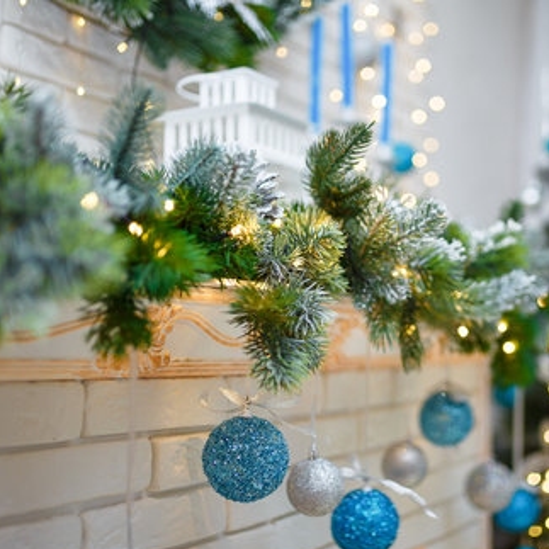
The range from the camera to the blue candle at pixel (316, 70) is 186 cm.
The blue glitter ornament at pixel (245, 459) measures 10 cm across.
From the viewpoint of this photo, the blue glitter ornament at pixel (245, 459) is 124 cm away.
